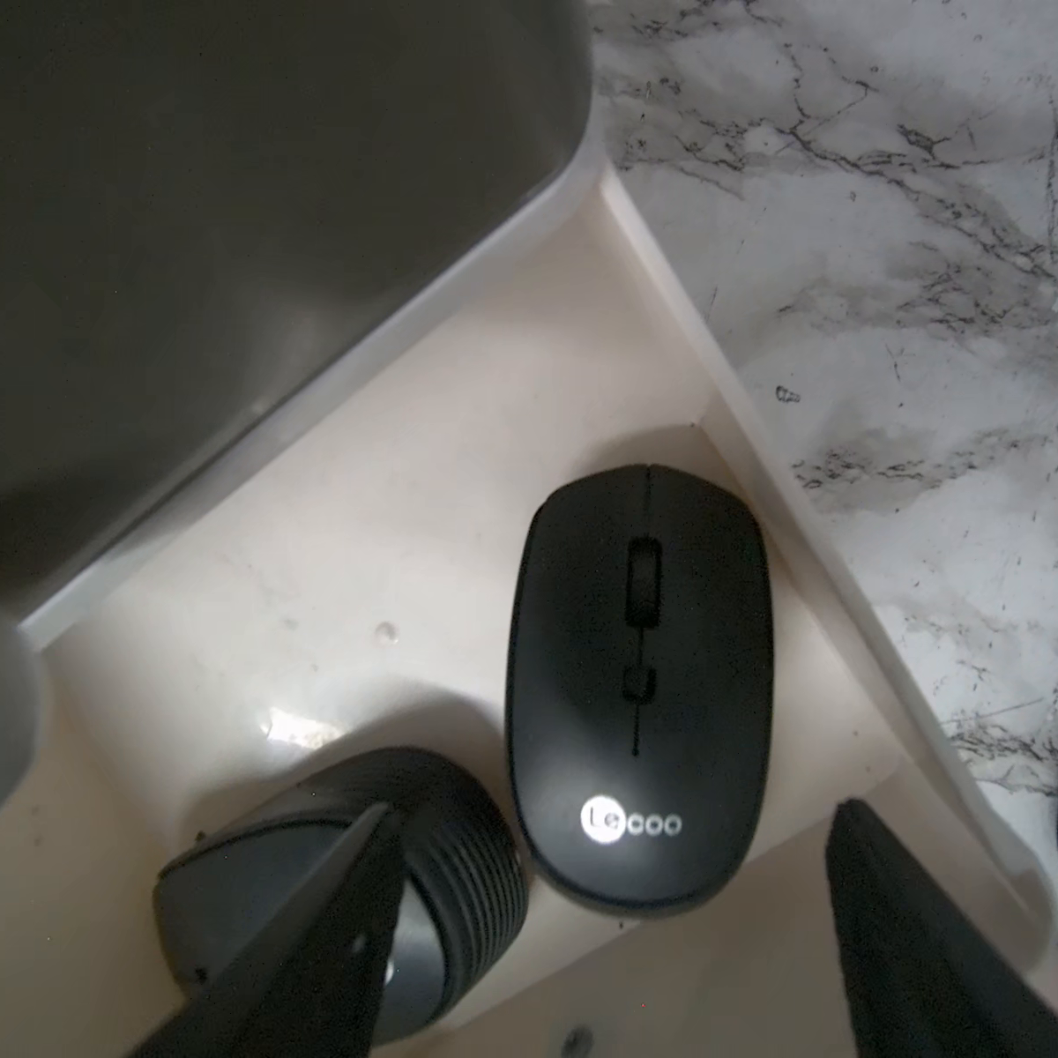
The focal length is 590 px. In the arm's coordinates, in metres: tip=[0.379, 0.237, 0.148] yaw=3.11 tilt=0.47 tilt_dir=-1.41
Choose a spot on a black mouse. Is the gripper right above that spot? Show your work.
Black mouse: pixel (640, 648)
Going straight down, the gripper lands at: (621, 783)
Gap right in the picture ≈ 0.003 m
Gap up in the picture ≈ 0.025 m
Picture right, in the arm's axes = (cos(yaw), sin(yaw)) = (cos(3.11), sin(3.11)) = (-1.000, 0.032)
Picture up, in the arm's axes = (-sin(yaw), cos(yaw)) = (-0.032, -1.000)
Move = gap right * picture right + gap up * picture up = 0.003 * (-1.000, 0.032) + 0.025 * (-0.032, -1.000) = (-0.004, -0.025) m
Target = tip + move = (0.379, 0.237) + (-0.004, -0.025) = (0.375, 0.212) m
Distance to move = sqrt((-0.004)^2 + (-0.025)^2) = 0.025 m
Lined up (within 0.02 m)? 0.025 >= 0.02, so no
